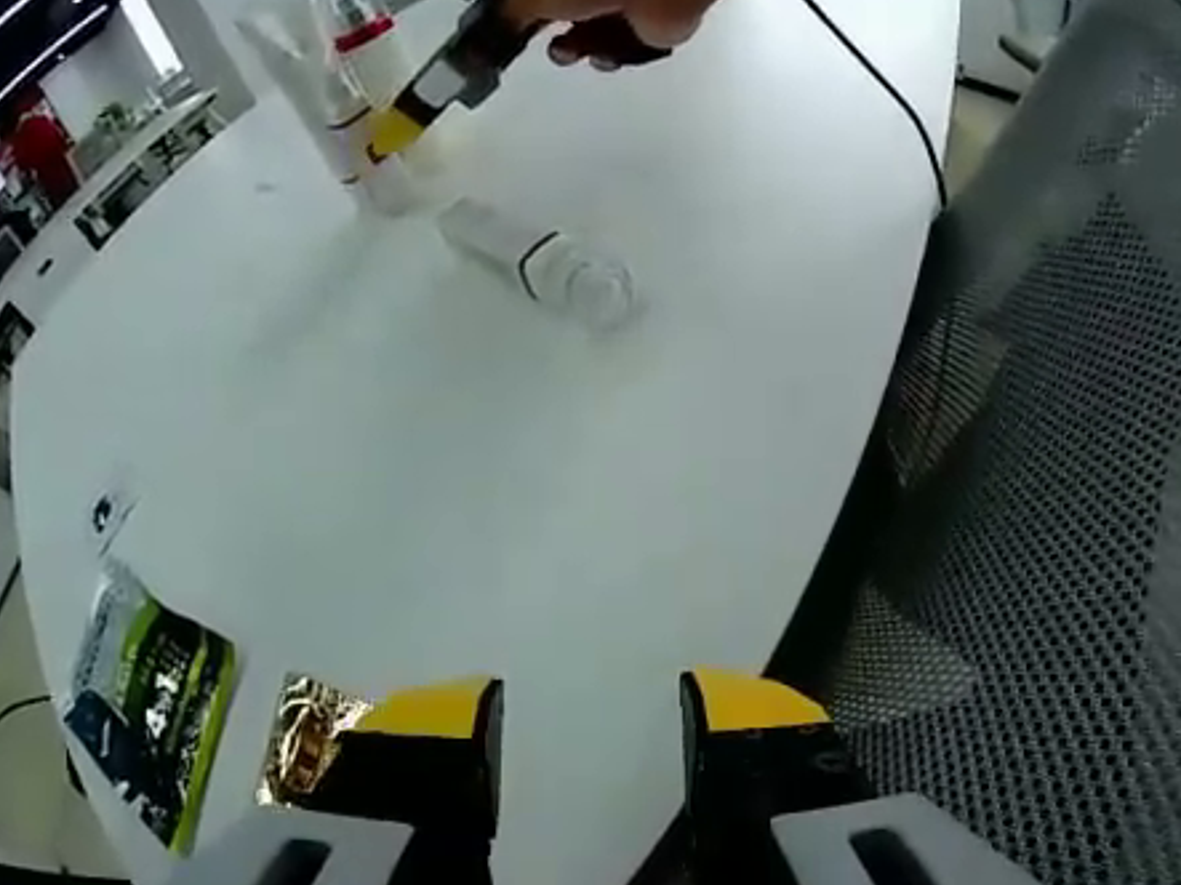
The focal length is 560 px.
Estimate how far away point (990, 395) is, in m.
0.162
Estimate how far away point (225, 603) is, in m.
0.214
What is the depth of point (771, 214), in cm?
26.4
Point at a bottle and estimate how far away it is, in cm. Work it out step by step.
Pixel: (553, 267)
Edge pixels: (522, 292), (553, 230)
Apparent size = √((553 - 522)² + (292 - 230)²) = 69 px
Physical size ≈ 3.2 cm
Depth = focal length · physical size / apparent size = 560 · 3.2 / 69 = 26.0 cm
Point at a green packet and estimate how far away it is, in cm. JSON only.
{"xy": [150, 673], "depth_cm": 19.8}
